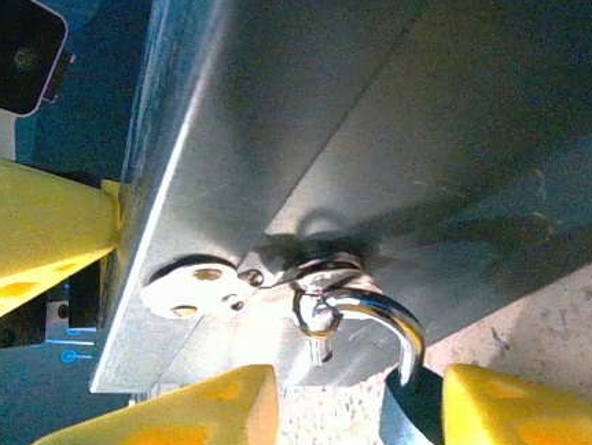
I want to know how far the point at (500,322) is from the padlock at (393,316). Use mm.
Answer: approx 36 millimetres
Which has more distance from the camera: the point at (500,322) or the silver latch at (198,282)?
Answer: Probably the point at (500,322).
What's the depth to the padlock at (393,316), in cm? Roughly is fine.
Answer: Estimated at 9 centimetres.
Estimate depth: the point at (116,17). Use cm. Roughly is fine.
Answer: Close to 66 centimetres.
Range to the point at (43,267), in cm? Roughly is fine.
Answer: Close to 14 centimetres.
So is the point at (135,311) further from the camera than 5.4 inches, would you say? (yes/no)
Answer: No
